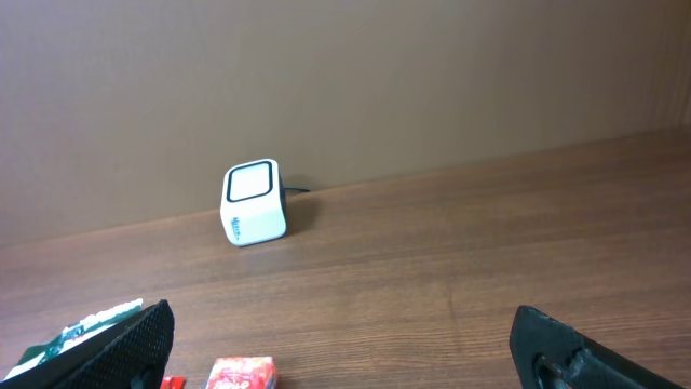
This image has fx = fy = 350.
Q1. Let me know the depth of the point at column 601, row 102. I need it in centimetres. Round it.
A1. 56

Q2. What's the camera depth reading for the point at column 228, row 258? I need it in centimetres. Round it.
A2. 50

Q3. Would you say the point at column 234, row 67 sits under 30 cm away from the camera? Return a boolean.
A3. false

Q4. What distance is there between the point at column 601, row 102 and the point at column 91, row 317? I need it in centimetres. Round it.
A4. 81

